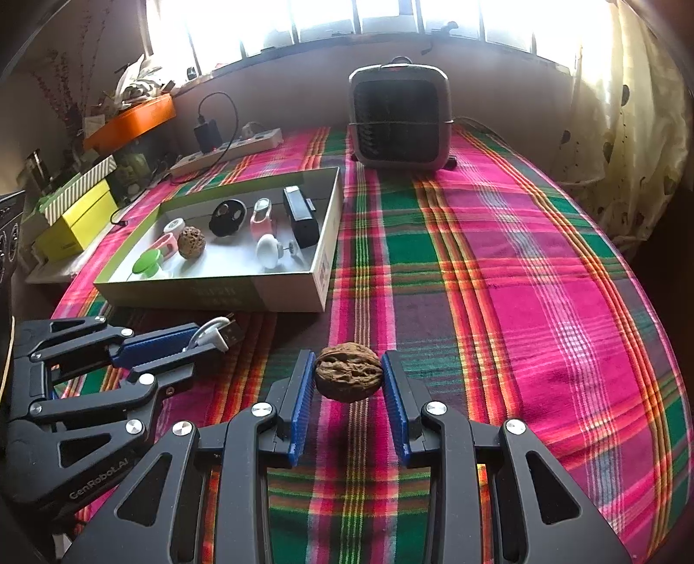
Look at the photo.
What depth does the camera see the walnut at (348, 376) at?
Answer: 103 mm
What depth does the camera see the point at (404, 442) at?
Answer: 69 mm
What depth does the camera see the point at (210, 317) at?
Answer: 177 mm
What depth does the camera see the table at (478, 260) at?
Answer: 186 mm
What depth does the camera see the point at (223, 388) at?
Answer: 139 mm
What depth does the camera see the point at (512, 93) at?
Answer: 418 mm
